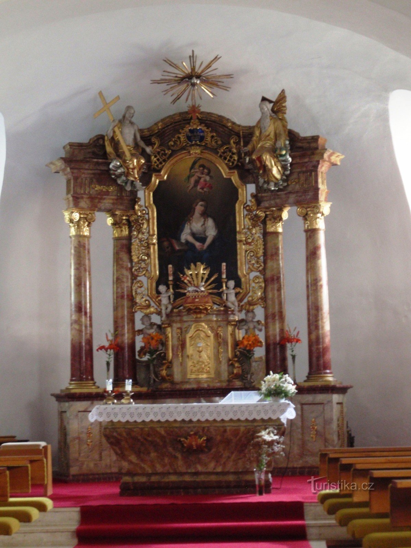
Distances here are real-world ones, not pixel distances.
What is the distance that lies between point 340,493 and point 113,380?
19.8 feet

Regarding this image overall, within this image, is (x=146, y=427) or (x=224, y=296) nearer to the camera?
(x=146, y=427)

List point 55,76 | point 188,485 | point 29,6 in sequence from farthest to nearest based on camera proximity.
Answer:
point 55,76
point 188,485
point 29,6

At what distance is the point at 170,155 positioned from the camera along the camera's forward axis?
1388 centimetres

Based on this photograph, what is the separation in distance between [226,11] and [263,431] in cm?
578

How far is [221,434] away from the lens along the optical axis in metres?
10.6

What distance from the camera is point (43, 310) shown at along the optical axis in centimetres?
1406

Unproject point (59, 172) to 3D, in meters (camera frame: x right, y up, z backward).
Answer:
(-2.42, 1.69, -13.71)

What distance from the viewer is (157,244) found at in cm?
1374

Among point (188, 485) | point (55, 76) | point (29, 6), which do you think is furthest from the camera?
point (55, 76)

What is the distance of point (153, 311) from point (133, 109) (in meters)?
3.29

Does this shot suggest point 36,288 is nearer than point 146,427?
No

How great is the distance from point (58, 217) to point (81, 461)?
169 inches

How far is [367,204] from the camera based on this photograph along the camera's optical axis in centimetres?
1417

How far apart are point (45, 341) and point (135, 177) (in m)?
3.21

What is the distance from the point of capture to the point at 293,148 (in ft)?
44.4

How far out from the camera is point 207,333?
1311 cm

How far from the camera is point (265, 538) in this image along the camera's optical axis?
29.4 ft

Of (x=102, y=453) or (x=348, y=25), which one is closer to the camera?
(x=348, y=25)

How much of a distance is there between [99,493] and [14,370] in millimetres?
3486

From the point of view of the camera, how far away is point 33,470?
9875mm

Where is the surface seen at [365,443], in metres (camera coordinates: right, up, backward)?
(2.66, -2.82, -13.73)

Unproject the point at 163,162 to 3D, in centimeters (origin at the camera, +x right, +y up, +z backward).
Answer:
(-70, 188, -1389)
